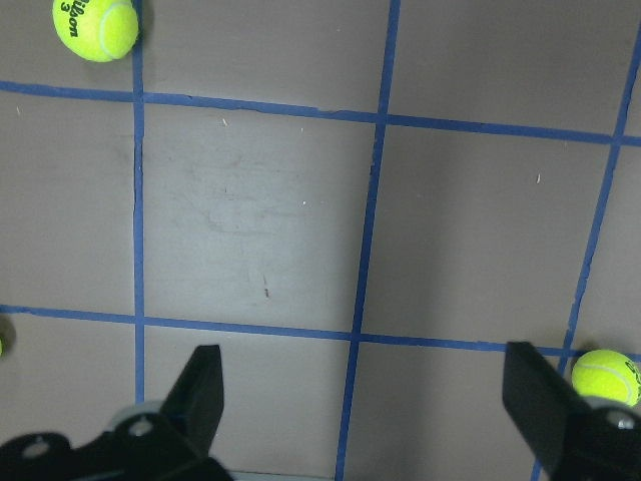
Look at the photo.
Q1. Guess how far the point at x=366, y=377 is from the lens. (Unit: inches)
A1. 21.2 inches.

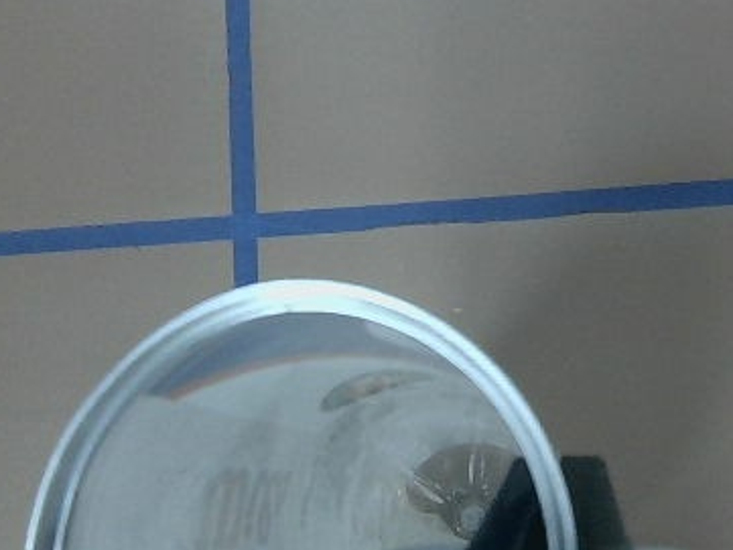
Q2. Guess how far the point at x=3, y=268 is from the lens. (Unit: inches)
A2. 15.6 inches.

